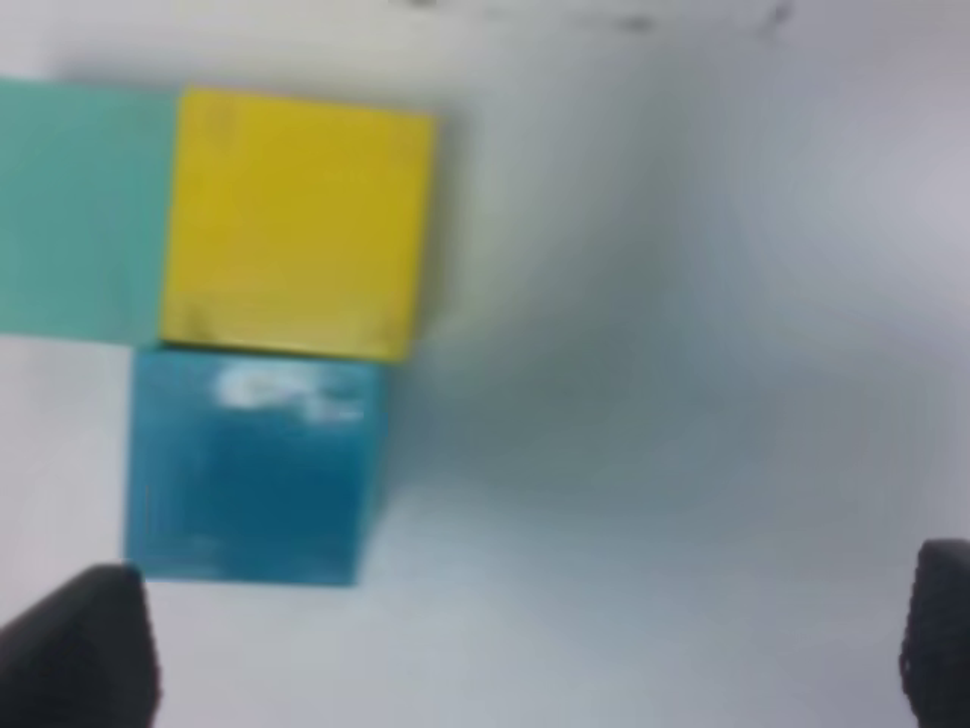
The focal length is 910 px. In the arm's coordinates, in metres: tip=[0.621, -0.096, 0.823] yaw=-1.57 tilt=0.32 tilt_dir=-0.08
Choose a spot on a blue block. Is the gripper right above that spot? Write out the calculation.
Blue block: pixel (206, 440)
Spot straight below the gripper: (496, 495)
Error right in the picture ≈ -0.048 m
Error up in the picture ≈ 0.017 m
Picture right, in the arm's axes = (cos(yaw), sin(yaw)) = (cos(-1.57), sin(-1.57)) = (0.001, -1.000)
Picture up, in the arm's axes = (-sin(yaw), cos(yaw)) = (1.000, 0.001)
Move = error right × picture right + error up × picture up = -0.048 × (0.001, -1.000) + 0.017 × (1.000, 0.001) = (0.017, 0.048) m
Target = tip + move = (0.621, -0.096) + (0.017, 0.048) = (0.638, -0.048) m
Distance to move = √(0.017² + 0.048²) = 0.051 m
Lined up (within 0.02 m)? 0.051 ≥ 0.02, so no
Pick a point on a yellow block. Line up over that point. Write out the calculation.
Yellow block: pixel (297, 211)
Spot straight below the gripper: (496, 495)
Error right in the picture ≈ -0.033 m
Error up in the picture ≈ 0.054 m
Picture right, in the arm's axes = (cos(yaw), sin(yaw)) = (cos(-1.57), sin(-1.57)) = (0.001, -1.000)
Picture up, in the arm's axes = (-sin(yaw), cos(yaw)) = (1.000, 0.001)
Move = error right × picture right + error up × picture up = -0.033 × (0.001, -1.000) + 0.054 × (1.000, 0.001) = (0.054, 0.033) m
Target = tip + move = (0.621, -0.096) + (0.054, 0.033) = (0.675, -0.063) m
Distance to move = √(0.054² + 0.033²) = 0.063 m
Already lined up (within 0.02 m)? 0.063 ≥ 0.02, so no
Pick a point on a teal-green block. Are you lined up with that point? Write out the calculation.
Teal-green block: pixel (85, 150)
Spot straight below the gripper: (496, 495)
Error right in the picture ≈ -0.066 m
Error up in the picture ≈ 0.063 m
Picture right, in the arm's axes = (cos(yaw), sin(yaw)) = (cos(-1.57), sin(-1.57)) = (0.001, -1.000)
Picture up, in the arm's axes = (-sin(yaw), cos(yaw)) = (1.000, 0.001)
Move = error right × picture right + error up × picture up = -0.066 × (0.001, -1.000) + 0.063 × (1.000, 0.001) = (0.063, 0.066) m
Target = tip + move = (0.621, -0.096) + (0.063, 0.066) = (0.684, -0.030) m
Distance to move = √(0.063² + 0.066²) = 0.091 m
Lined up (within 0.02 m)? 0.091 ≥ 0.02, so no
